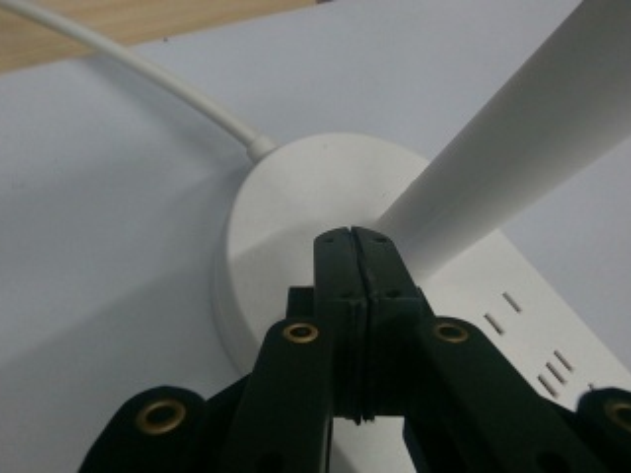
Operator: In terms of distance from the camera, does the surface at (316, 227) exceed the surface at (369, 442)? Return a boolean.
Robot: true
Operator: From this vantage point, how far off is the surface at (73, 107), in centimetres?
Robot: 15.2 centimeters
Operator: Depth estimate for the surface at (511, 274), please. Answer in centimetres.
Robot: 14.9 centimeters
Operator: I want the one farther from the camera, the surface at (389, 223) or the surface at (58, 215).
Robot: the surface at (58, 215)
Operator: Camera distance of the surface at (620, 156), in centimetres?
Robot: 28.3 centimeters
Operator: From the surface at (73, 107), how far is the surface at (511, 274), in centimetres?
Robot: 16.7 centimeters
